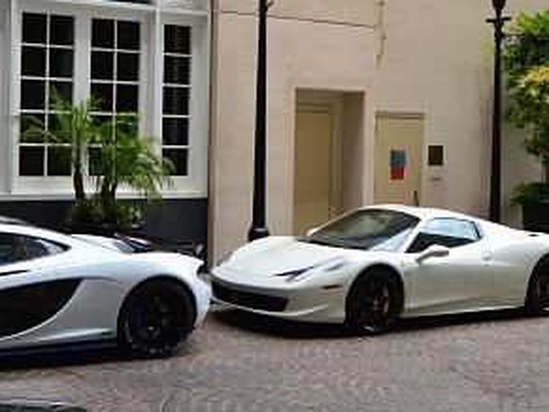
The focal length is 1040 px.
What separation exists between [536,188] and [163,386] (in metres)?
11.2

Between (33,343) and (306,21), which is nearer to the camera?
(33,343)

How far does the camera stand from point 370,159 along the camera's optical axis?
55.0 feet

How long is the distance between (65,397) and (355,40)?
9.82 meters

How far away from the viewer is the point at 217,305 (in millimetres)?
12008

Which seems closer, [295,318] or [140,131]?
[295,318]

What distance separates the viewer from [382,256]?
11.0m

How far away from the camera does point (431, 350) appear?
10354 millimetres

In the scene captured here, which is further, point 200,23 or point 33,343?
point 200,23

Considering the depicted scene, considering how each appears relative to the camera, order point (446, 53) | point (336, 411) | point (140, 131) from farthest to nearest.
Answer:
point (446, 53) > point (140, 131) > point (336, 411)

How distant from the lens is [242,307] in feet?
35.9

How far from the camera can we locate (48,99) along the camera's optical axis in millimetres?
13507

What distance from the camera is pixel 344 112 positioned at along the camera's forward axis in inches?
665

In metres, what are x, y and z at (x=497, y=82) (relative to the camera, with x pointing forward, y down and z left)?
(16.84, -2.00, -3.59)

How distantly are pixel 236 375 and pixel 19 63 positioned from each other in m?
6.27

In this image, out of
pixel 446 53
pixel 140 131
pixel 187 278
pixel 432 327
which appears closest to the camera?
pixel 187 278

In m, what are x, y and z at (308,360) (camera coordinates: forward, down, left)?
(9.66, 1.41, -0.31)

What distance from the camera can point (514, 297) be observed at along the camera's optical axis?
12.3m

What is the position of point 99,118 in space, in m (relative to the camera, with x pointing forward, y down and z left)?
(14.19, -1.21, 2.42)

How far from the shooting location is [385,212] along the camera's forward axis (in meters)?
12.0

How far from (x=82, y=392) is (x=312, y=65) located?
875cm

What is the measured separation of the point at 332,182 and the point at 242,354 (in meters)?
7.49

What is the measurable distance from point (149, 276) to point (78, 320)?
76cm
